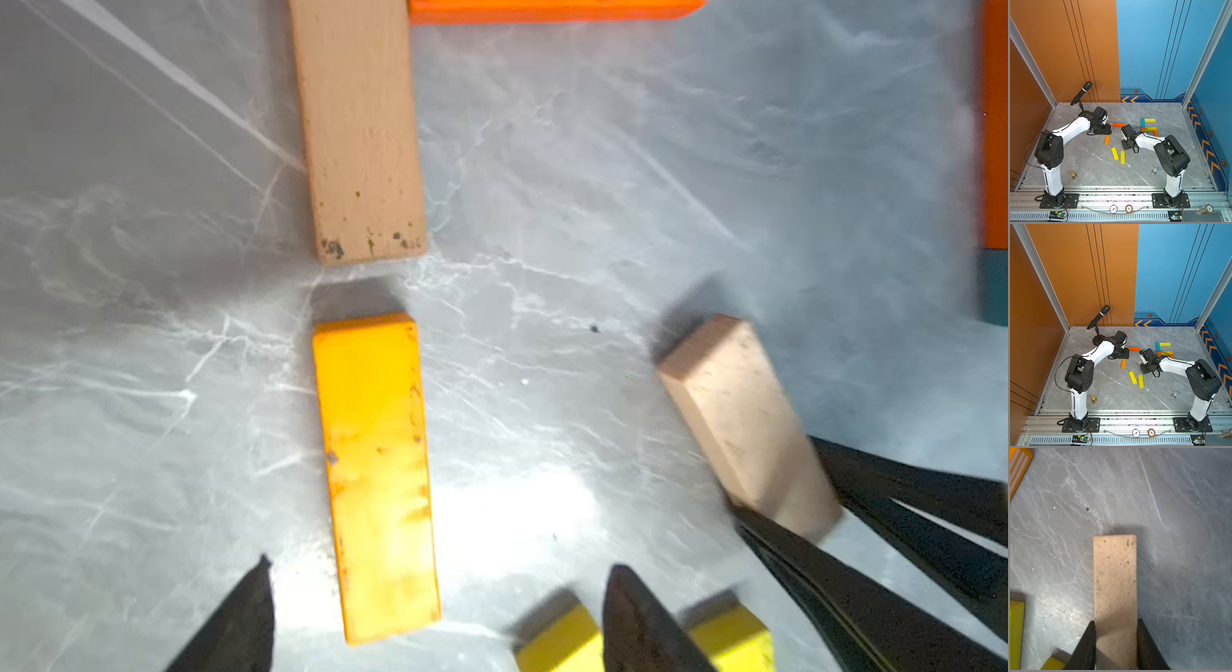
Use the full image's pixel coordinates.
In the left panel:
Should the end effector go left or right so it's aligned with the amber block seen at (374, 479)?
left
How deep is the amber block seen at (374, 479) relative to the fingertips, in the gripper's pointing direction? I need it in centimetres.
around 4.8 cm
